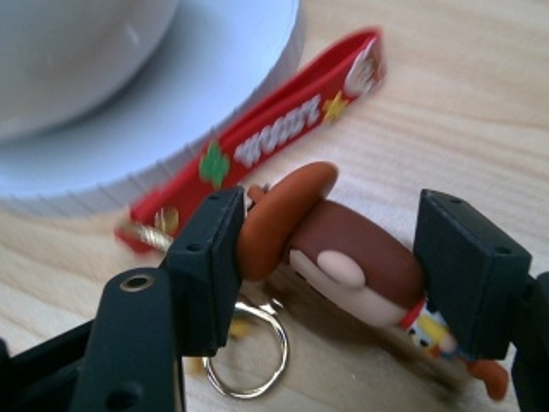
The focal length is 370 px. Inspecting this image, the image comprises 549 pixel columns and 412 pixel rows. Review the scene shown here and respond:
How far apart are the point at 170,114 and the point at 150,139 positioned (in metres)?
0.01

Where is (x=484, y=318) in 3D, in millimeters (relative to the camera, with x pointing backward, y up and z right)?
(-68, -21, 40)

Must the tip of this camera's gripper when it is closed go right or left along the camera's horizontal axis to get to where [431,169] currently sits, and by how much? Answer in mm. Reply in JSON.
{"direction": "right", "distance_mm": 35}

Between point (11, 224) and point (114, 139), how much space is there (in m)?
0.05

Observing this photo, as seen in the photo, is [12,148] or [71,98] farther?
[12,148]

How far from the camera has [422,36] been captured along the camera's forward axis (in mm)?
145

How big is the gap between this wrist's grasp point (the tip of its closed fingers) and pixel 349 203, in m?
0.01

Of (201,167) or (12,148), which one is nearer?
(201,167)

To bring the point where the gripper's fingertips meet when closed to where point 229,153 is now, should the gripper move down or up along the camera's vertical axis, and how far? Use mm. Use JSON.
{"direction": "up", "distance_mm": 25}

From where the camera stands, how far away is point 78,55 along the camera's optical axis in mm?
94

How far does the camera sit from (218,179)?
0.386 feet

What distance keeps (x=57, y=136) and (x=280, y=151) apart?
7.8cm

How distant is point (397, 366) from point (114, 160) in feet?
0.35

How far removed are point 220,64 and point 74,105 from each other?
0.05 m

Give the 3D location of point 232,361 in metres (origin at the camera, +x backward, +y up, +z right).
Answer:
(-0.105, -0.043, -0.012)

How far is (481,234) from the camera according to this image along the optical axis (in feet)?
0.23

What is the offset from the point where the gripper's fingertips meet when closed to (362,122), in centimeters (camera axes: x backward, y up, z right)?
(-2.1, 3.8, 1.5)

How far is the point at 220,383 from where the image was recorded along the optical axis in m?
0.10

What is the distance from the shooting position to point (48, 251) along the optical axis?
13.1cm

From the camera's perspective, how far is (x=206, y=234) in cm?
7.6

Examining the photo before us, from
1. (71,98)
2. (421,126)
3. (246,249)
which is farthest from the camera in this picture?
(421,126)

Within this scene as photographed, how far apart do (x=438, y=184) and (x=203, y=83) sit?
0.288 ft

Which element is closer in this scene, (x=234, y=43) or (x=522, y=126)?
(x=522, y=126)

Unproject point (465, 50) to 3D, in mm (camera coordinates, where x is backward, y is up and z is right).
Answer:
(-139, 60, 74)

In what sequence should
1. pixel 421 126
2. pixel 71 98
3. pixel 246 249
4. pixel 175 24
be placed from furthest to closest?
pixel 175 24 > pixel 421 126 > pixel 71 98 > pixel 246 249

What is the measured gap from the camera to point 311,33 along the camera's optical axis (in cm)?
15.6

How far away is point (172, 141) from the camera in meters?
0.12
